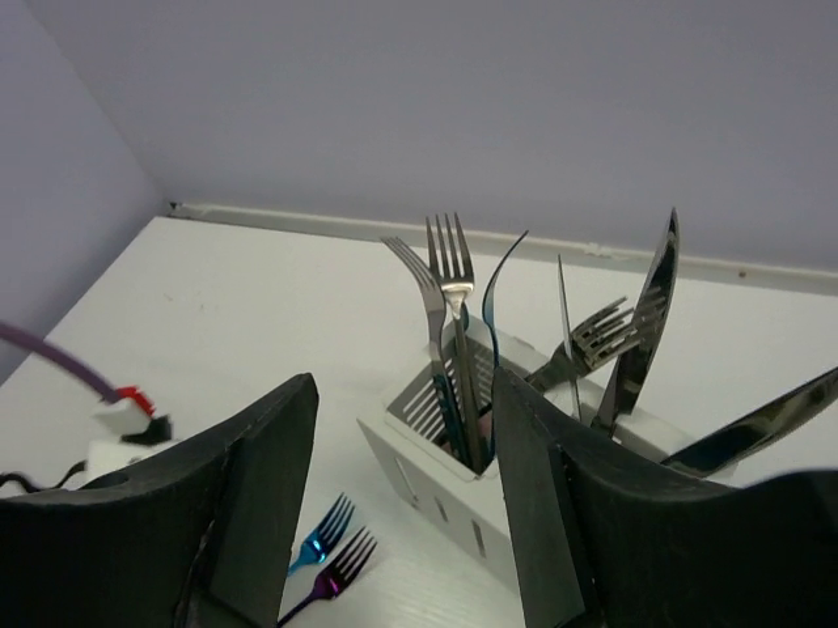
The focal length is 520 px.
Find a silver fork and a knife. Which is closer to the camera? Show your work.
Silver fork: pixel (606, 334), depth ≈ 28.6 cm
Knife: pixel (761, 428), depth ≈ 24.4 cm
Comparison: 24.4 < 28.6
Closer: knife
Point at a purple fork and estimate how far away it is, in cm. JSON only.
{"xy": [338, 575], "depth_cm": 38.6}
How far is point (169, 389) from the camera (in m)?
0.526
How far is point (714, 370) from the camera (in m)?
0.441
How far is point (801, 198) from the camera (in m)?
0.446
